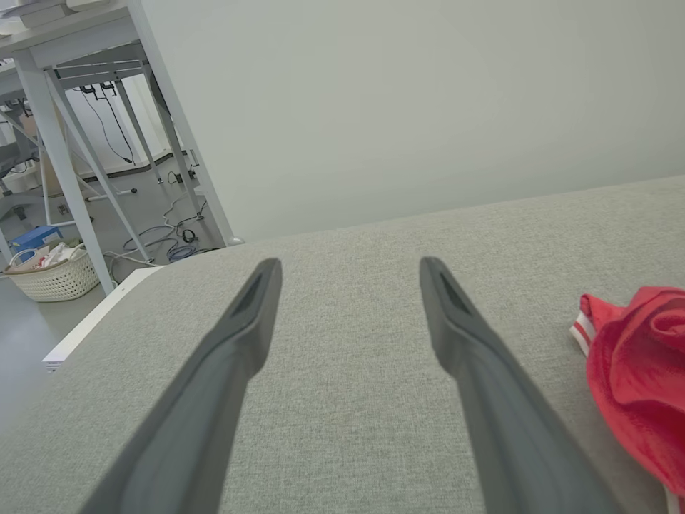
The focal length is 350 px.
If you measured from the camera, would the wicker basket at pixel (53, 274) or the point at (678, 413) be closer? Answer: the point at (678, 413)
